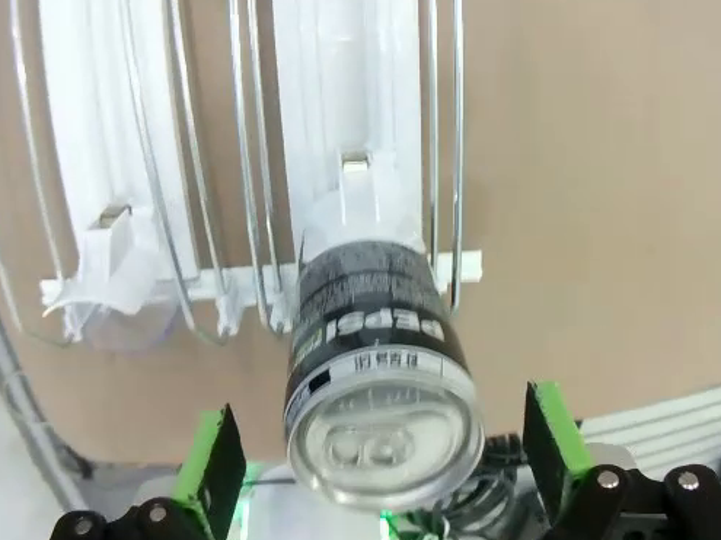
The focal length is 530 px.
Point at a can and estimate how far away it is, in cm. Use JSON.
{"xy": [383, 424], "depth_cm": 13.4}
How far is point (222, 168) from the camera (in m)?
0.246
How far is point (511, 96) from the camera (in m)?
0.244
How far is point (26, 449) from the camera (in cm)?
140.3
